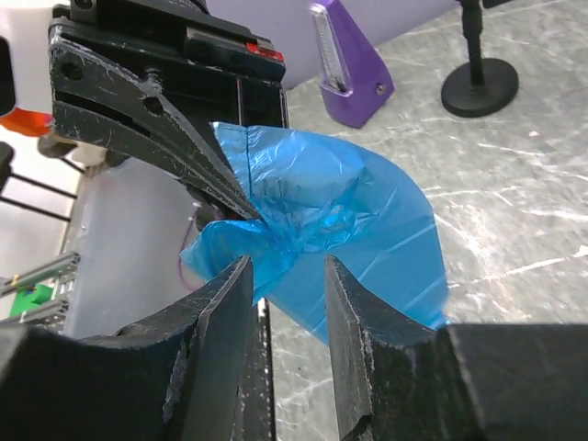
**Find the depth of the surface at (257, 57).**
173 mm.

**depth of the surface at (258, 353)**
535 mm.

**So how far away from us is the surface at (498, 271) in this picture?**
438 mm.

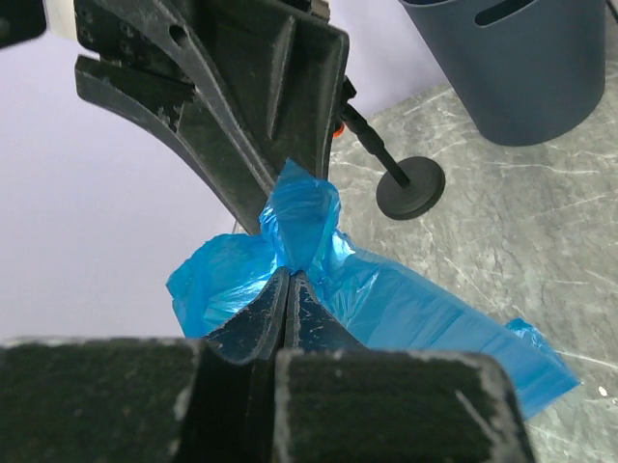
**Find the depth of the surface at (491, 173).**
519 mm.

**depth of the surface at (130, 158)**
693 mm.

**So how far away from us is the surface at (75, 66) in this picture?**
161 mm.

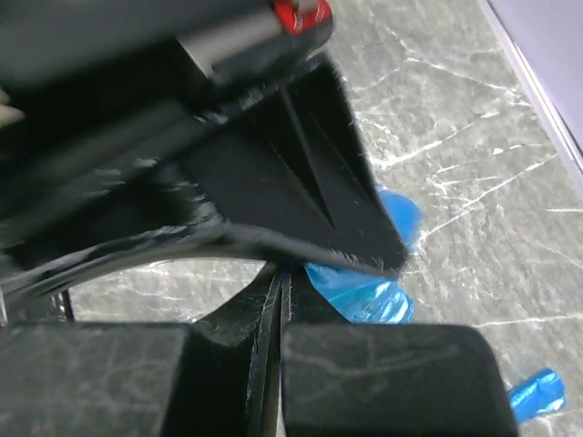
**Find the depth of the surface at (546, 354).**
464 mm.

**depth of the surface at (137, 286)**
442 mm.

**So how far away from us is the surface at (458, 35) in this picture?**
571 mm.

